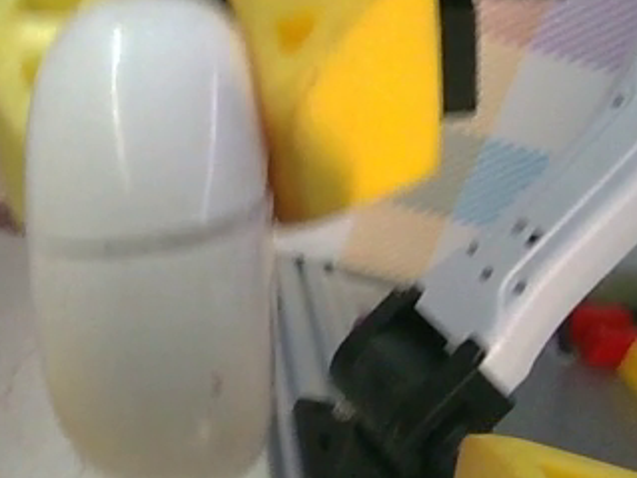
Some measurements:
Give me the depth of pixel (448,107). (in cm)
Pixel (448,107) sits about 15.8 cm away.

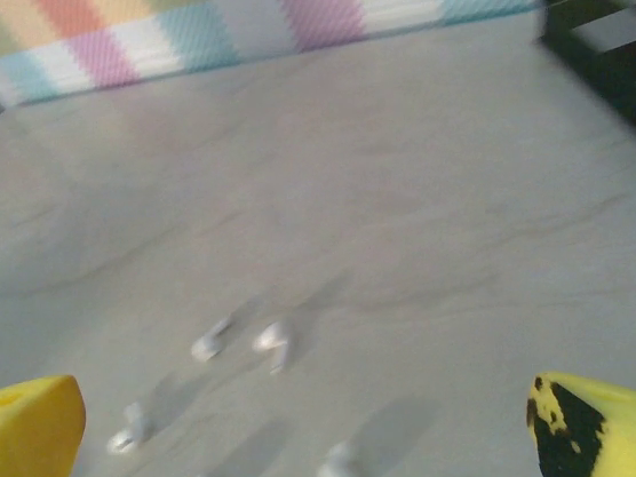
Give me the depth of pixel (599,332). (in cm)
Pixel (599,332) sits about 24.8 cm away.

